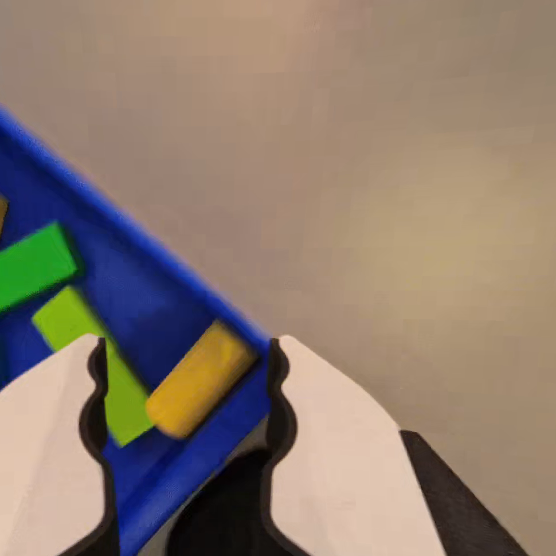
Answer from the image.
depth difference (point (57, 43) farther than point (230, 347)):
1.8 inches
camera-to-point (181, 341) distance:
9.9 inches
point (91, 119) distance to camera:
10.4 inches
point (414, 114) observed depth:
10.1 inches
